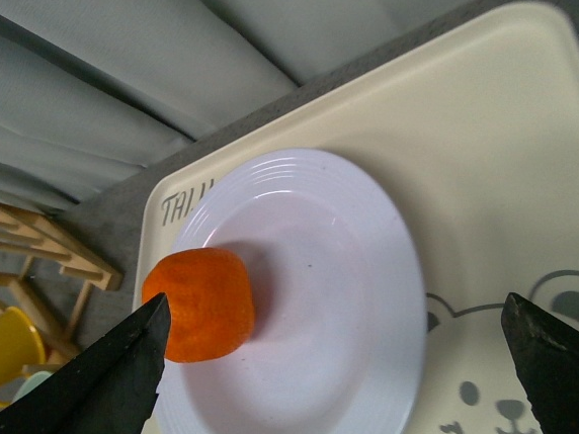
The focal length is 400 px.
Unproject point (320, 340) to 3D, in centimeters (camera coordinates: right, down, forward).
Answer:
(1.9, 7.8, 25.3)

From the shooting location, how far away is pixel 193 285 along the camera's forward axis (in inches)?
9.68

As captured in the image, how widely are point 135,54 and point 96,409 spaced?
274 mm

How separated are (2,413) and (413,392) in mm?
168

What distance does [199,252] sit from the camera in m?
0.273

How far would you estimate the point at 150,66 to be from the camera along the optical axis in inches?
11.83

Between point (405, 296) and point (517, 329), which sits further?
point (405, 296)

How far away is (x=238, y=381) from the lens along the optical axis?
0.288m

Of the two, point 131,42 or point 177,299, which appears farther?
point 131,42

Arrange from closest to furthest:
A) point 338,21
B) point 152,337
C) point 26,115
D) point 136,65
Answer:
point 152,337 → point 338,21 → point 136,65 → point 26,115

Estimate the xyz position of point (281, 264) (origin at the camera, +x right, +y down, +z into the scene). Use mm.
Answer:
(-5, 34, 291)

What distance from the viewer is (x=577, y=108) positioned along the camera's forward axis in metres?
0.195

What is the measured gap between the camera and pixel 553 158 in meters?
0.197

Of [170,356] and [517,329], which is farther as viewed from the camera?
[170,356]

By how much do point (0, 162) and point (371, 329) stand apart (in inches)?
17.58

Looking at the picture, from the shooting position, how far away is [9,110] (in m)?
0.330

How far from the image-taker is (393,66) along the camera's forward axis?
0.267m

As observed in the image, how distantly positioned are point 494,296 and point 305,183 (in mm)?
130

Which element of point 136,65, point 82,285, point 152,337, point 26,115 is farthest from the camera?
point 82,285

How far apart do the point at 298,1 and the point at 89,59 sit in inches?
6.05

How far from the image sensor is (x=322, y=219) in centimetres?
27.0

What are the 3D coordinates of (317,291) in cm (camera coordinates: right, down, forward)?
(1.8, 4.9, 26.4)

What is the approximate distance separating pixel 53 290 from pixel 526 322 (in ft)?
1.911
